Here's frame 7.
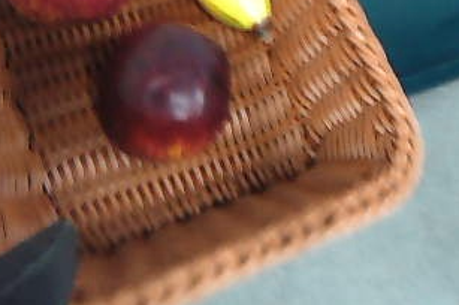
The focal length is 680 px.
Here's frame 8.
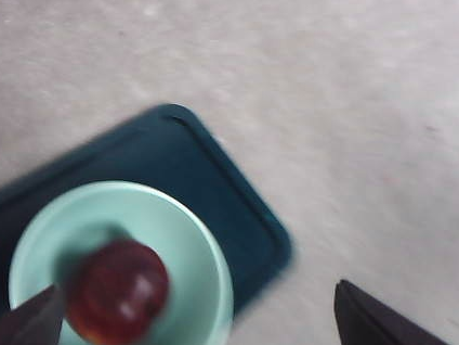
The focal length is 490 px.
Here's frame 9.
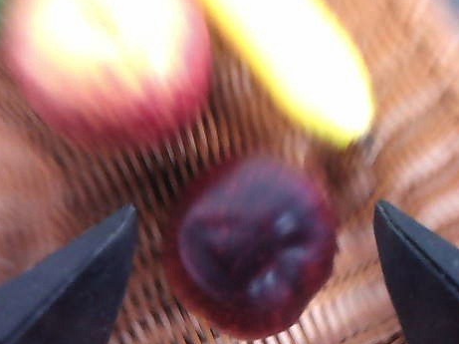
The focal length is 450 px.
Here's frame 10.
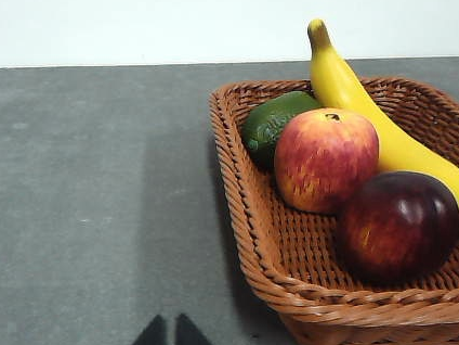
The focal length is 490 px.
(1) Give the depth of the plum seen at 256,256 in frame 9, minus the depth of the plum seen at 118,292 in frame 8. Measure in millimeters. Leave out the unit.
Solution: -150
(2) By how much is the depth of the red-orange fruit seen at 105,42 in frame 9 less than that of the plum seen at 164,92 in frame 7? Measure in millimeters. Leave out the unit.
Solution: 134
